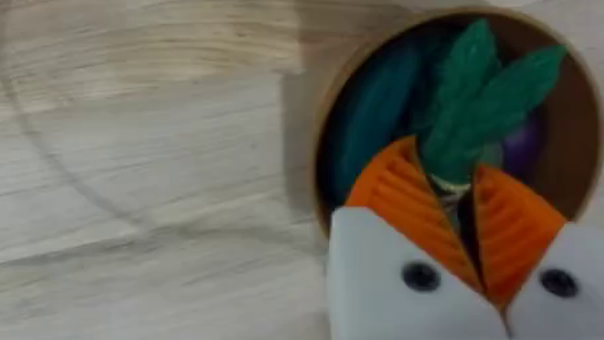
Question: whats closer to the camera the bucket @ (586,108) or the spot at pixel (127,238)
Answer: The bucket @ (586,108) is closer to the camera.

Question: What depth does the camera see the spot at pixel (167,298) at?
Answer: Depth: 34.1cm.

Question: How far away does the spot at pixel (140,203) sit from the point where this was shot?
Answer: I'd say 32.6cm.

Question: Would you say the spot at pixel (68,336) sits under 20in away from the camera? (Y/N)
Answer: Y

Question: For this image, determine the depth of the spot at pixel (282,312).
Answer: 34.5cm, roughly.

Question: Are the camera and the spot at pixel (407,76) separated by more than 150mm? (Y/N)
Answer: Y

